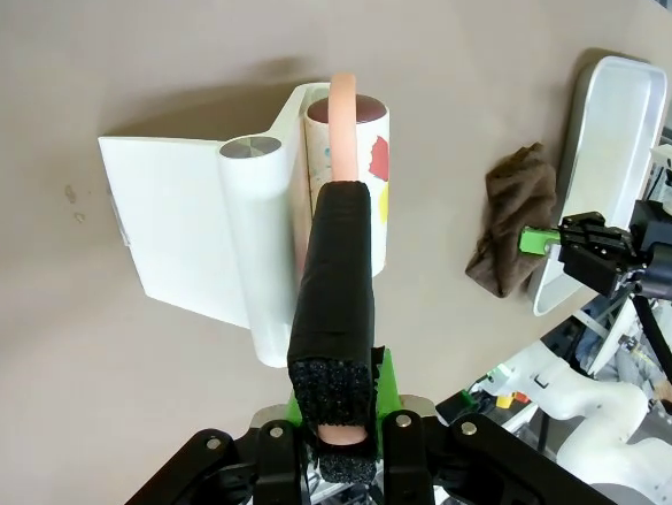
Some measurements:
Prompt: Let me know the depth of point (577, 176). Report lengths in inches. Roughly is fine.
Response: About 19 inches

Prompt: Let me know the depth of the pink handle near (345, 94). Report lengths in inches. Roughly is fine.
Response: About 7 inches

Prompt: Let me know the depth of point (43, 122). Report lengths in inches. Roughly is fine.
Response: About 6 inches

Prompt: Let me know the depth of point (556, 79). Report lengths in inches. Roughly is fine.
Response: About 14 inches

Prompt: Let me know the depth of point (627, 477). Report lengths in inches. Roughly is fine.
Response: About 23 inches

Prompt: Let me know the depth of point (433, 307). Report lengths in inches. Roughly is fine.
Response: About 17 inches

